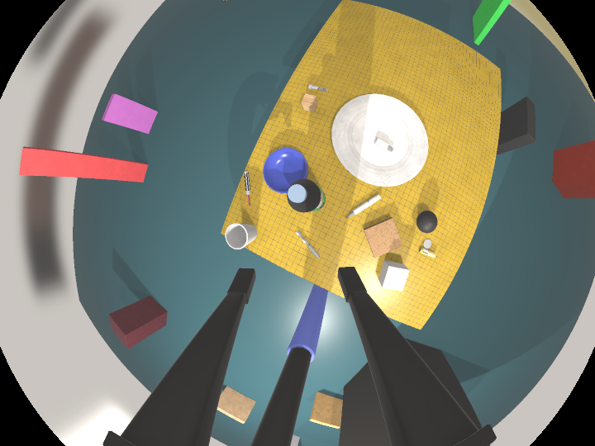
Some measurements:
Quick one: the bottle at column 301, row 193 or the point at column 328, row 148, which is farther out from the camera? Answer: point at column 328, row 148
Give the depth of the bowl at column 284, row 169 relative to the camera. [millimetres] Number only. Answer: 516
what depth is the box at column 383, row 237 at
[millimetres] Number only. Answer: 458
